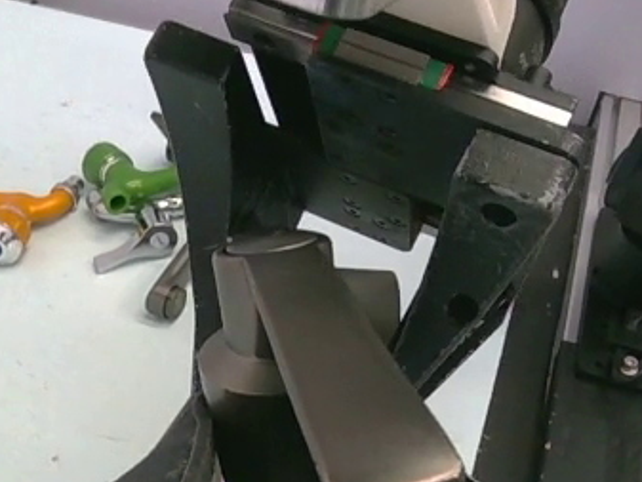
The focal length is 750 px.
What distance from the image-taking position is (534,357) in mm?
537

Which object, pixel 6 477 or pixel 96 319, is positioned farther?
pixel 96 319

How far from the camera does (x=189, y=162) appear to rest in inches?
7.27

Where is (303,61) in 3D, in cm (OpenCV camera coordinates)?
(-0.4, -3.8, 16.7)

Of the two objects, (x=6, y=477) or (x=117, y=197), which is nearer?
(x=6, y=477)

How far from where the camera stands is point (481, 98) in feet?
0.51

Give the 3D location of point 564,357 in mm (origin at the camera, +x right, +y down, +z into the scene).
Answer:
(175, 84, 528)

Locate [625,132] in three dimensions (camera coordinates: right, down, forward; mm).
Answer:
(308, -108, 768)

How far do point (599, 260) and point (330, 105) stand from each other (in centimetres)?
46.0

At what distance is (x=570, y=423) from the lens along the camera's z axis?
48.4 cm

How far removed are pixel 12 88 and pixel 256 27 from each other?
2.195 ft

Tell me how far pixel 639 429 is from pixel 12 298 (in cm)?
45.1

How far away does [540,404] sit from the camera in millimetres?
504

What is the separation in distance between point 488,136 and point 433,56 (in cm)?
2.1

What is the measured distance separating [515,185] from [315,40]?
0.05 meters

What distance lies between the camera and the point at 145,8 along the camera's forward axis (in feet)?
3.08

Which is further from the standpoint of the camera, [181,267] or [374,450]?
[181,267]

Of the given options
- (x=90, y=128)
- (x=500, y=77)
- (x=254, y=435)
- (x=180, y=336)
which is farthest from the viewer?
(x=90, y=128)

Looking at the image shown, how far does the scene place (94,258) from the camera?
0.58 meters

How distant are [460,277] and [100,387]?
37.4 cm

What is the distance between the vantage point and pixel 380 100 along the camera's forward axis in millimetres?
162

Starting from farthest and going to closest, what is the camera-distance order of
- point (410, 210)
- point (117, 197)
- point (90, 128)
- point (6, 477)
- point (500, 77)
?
point (90, 128)
point (117, 197)
point (6, 477)
point (410, 210)
point (500, 77)

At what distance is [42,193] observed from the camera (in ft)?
2.09
